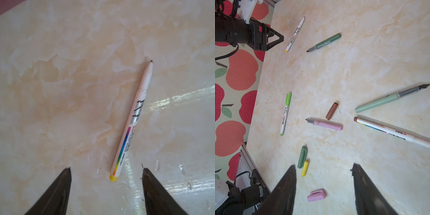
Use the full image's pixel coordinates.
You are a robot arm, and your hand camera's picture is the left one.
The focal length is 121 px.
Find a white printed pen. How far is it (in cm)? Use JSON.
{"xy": [132, 121], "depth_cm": 12.8}
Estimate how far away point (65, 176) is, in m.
0.083
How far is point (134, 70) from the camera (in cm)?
13.2
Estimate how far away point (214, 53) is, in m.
0.116
